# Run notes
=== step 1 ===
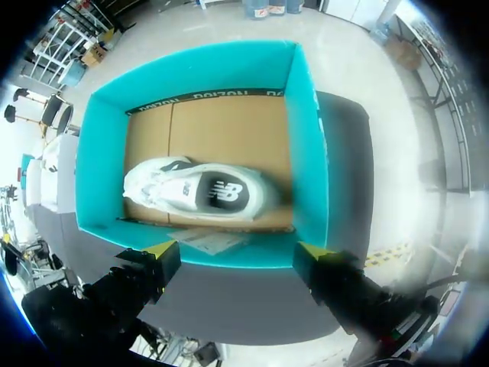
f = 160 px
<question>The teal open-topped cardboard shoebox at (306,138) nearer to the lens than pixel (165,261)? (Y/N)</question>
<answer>N</answer>
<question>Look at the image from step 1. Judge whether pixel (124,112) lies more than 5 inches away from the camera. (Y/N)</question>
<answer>Y</answer>
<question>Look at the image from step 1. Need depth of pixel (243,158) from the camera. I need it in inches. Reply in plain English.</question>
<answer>The z-distance from the camera to pixel (243,158) is 11.9 inches.</answer>
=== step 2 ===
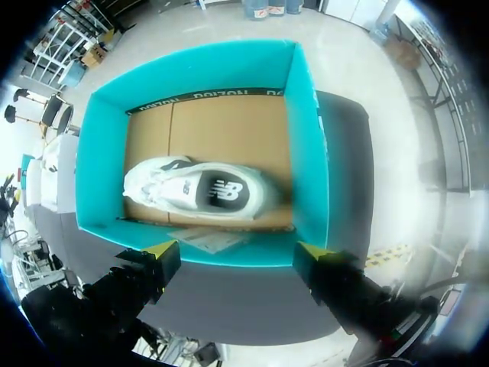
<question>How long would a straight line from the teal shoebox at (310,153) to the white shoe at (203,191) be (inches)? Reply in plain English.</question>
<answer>Taking depth into account, the teal shoebox at (310,153) and the white shoe at (203,191) are 6.2 inches apart.</answer>
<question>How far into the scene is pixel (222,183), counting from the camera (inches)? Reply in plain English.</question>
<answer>From the lens, pixel (222,183) is about 10.3 inches away.</answer>
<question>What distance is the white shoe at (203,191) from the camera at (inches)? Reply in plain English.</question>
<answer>The distance from the camera to the white shoe at (203,191) is 9.1 inches.</answer>
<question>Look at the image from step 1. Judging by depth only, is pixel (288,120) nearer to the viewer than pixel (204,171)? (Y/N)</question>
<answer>N</answer>
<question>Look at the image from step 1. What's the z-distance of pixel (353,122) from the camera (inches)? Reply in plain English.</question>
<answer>The distance from the camera to pixel (353,122) is 11.1 inches.</answer>
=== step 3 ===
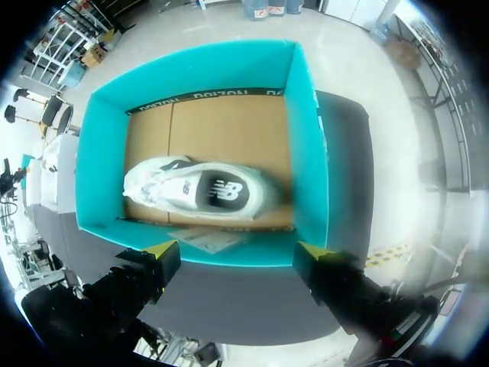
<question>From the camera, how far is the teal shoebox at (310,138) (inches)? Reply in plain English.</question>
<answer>Along the camera's viewing axis, the teal shoebox at (310,138) is 7.2 inches out.</answer>
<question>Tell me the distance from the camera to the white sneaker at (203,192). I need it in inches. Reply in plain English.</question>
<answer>The z-distance from the camera to the white sneaker at (203,192) is 9.1 inches.</answer>
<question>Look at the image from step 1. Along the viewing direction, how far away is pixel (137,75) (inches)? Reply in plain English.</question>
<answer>The estimated depth of pixel (137,75) from the camera is 7.6 inches.</answer>
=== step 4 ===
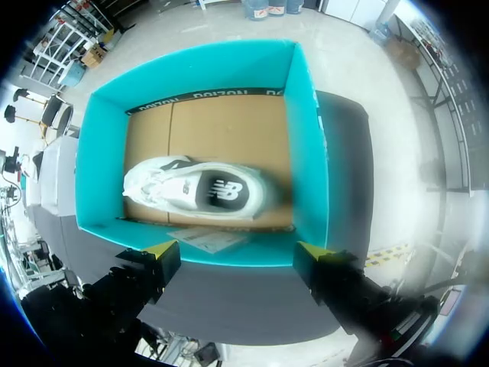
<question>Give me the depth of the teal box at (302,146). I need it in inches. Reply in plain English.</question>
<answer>From the viewpoint of this photo, the teal box at (302,146) is 8.7 inches away.</answer>
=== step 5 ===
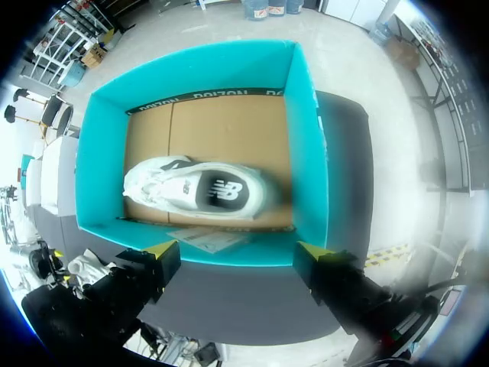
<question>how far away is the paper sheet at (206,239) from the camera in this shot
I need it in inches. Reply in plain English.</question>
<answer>The depth of the paper sheet at (206,239) is 8.9 inches.</answer>
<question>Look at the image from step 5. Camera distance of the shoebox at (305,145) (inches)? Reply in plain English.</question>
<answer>The shoebox at (305,145) has a depth from the camera of 8.1 inches.</answer>
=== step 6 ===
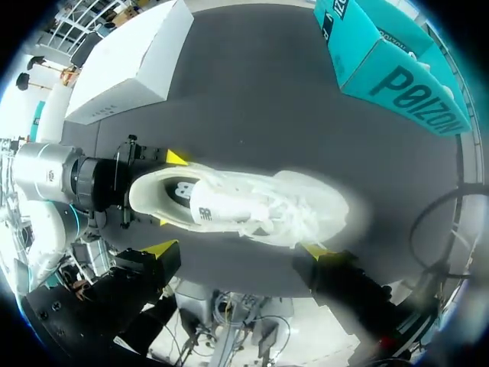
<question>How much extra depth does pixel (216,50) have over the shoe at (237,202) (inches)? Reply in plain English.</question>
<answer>How much farther pixel (216,50) is than the shoe at (237,202) from the camera: 3.5 inches.</answer>
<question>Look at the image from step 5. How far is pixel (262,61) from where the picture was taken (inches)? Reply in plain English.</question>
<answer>The distance between the lens and pixel (262,61) is 7.7 inches.</answer>
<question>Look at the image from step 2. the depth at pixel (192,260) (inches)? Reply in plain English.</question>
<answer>Seen from the camera, pixel (192,260) lies at a depth of 6.2 inches.</answer>
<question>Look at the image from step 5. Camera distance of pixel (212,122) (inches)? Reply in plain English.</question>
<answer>Pixel (212,122) sits 12.2 inches from the camera.</answer>
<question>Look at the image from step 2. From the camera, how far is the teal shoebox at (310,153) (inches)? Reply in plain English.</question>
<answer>Judging by eye, the teal shoebox at (310,153) is 7.5 inches from the camera.</answer>
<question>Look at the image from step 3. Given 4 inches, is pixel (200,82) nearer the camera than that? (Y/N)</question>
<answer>N</answer>
